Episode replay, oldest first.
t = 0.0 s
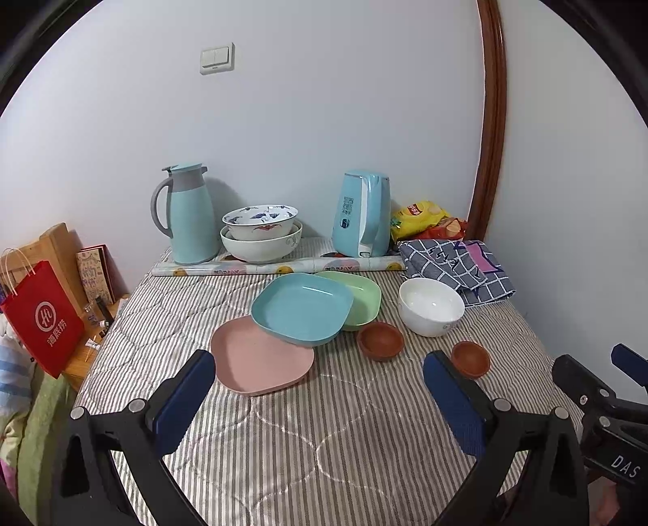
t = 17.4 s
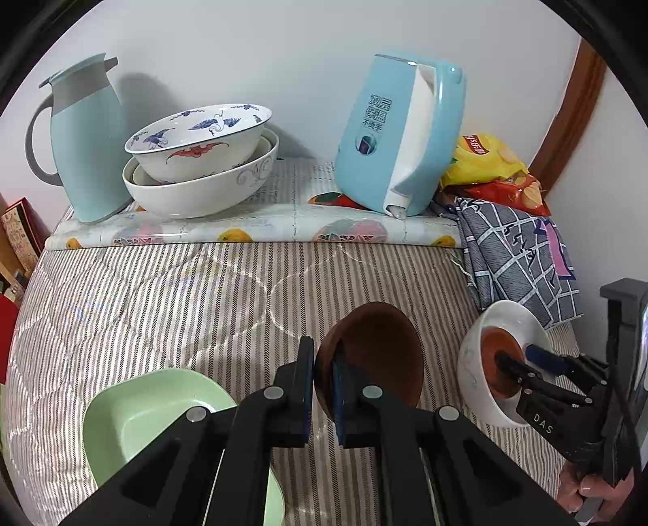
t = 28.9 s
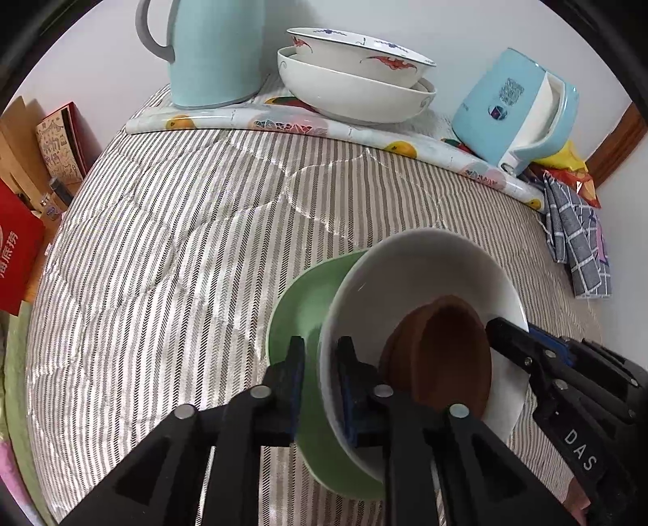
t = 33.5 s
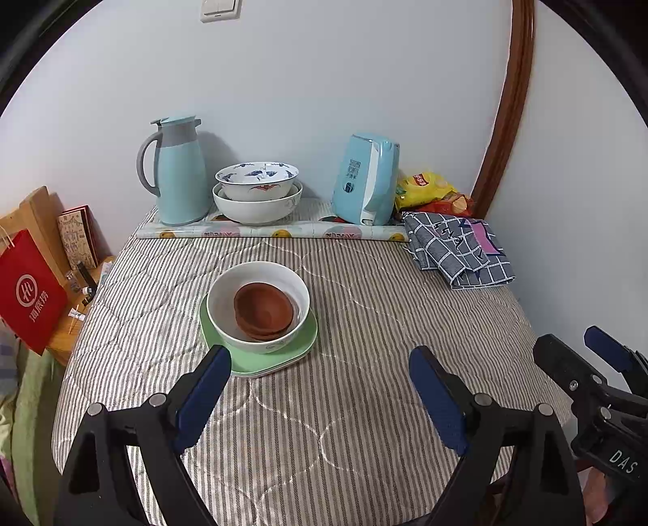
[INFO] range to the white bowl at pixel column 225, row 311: 28.7 centimeters
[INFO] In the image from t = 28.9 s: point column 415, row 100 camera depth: 18.9 centimeters
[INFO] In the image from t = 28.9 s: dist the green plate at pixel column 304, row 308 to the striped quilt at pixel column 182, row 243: 11.7 centimeters
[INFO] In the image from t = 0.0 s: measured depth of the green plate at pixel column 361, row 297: 47.9 centimeters
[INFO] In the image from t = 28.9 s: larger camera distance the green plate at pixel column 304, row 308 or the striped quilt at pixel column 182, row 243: The striped quilt
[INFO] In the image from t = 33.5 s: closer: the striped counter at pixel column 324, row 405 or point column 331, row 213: The striped counter at pixel column 324, row 405
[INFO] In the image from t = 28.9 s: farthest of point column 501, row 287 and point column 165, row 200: Point column 165, row 200
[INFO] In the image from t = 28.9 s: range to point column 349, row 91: 18.0 centimeters
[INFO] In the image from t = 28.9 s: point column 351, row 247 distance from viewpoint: 19.2 centimeters
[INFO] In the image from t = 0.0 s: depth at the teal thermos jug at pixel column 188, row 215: 50.2 centimeters
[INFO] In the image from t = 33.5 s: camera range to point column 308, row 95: 46.4 centimeters
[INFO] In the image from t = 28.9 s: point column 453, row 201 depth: 23.7 centimeters
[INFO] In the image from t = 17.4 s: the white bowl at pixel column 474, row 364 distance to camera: 16.0 centimeters
